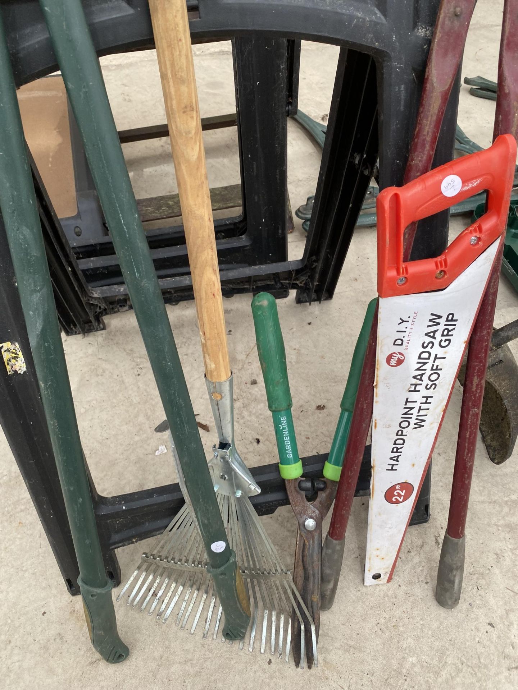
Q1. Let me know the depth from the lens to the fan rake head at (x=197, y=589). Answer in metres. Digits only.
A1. 1.5

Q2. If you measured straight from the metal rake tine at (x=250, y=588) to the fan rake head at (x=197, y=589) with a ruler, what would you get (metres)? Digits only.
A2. 0.1

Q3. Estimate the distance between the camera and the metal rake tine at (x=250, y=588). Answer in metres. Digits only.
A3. 1.5

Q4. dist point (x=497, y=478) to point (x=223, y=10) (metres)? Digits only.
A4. 1.0

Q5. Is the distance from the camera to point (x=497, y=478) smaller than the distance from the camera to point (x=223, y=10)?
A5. no

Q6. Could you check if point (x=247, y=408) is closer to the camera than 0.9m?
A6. no

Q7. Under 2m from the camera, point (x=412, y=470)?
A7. yes

